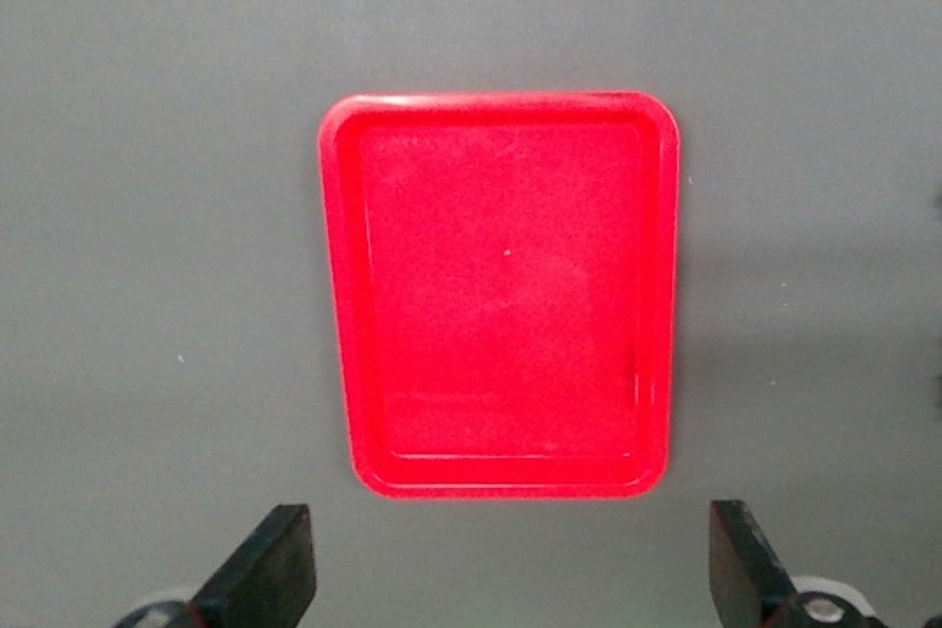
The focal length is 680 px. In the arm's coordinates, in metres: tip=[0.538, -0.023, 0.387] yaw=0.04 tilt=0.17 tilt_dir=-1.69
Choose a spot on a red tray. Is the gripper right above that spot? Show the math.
Red tray: pixel (497, 302)
Going straight down, the gripper lands at: (555, 245)
Gap right in the image: about -0.049 m
Gap up in the image: about -0.046 m
Image right, in the arm's axes = (cos(yaw), sin(yaw)) = (cos(0.04), sin(0.04)) = (0.999, 0.040)
Image up, in the arm's axes = (-sin(yaw), cos(yaw)) = (-0.040, 0.999)
Move = gap right * image right + gap up * image up = -0.049 * (0.999, 0.040) + (-0.046) * (-0.040, 0.999) = (-0.047, -0.048) m
New position = tip + move = (0.538, -0.023) + (-0.047, -0.048) = (0.491, -0.071) m
Distance to move = sqrt((-0.047)^2 + (-0.048)^2) = 0.067 m
Lined up (within 0.02 m)? 0.067 >= 0.02, so no
